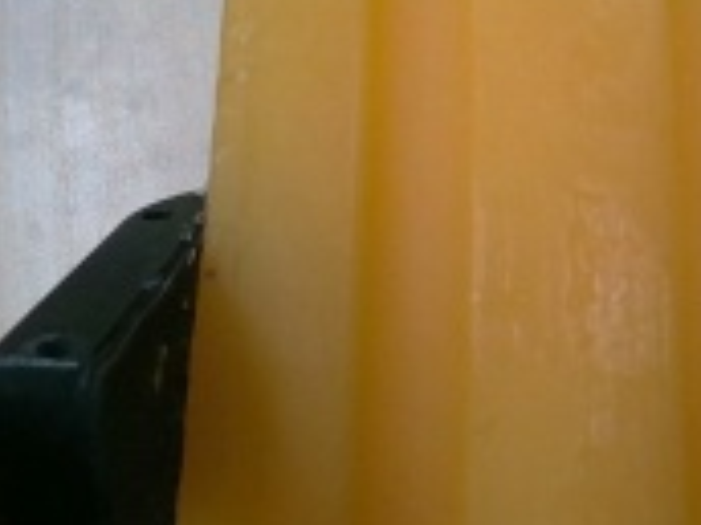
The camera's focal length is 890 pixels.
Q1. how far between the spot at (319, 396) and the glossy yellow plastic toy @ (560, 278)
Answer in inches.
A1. about 0.9 inches

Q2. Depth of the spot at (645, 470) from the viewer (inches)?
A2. about 2.9 inches

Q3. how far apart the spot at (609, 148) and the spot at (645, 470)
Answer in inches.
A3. about 1.1 inches

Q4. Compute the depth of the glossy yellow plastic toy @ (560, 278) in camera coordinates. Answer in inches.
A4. about 3.0 inches

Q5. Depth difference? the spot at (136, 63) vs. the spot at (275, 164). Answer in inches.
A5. about 4.1 inches

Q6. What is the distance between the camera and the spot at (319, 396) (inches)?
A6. about 3.1 inches

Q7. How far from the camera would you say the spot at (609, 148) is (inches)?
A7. about 3.1 inches

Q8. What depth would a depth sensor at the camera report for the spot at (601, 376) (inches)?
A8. about 3.0 inches

